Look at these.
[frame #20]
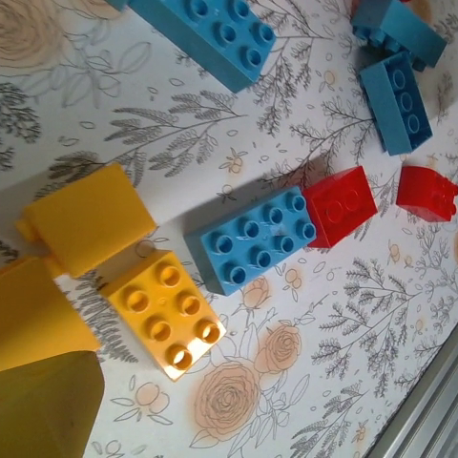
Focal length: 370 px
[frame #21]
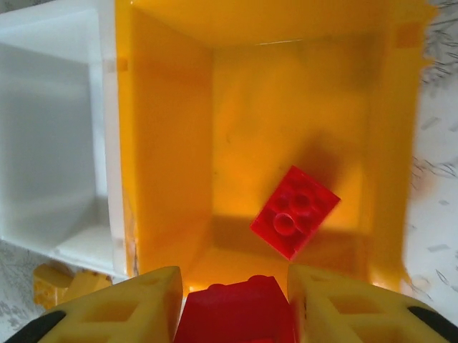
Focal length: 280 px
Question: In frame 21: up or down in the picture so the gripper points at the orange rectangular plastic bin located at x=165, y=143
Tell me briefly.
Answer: I'd say up.

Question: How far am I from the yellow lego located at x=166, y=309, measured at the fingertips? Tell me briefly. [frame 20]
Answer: About 0.080 m from the yellow lego located at x=166, y=309.

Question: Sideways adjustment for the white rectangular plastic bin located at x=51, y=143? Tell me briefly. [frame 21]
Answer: Roughly 0.142 m left for the white rectangular plastic bin located at x=51, y=143.

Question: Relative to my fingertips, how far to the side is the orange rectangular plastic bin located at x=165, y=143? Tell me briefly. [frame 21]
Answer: For the orange rectangular plastic bin located at x=165, y=143: 0.037 m left.

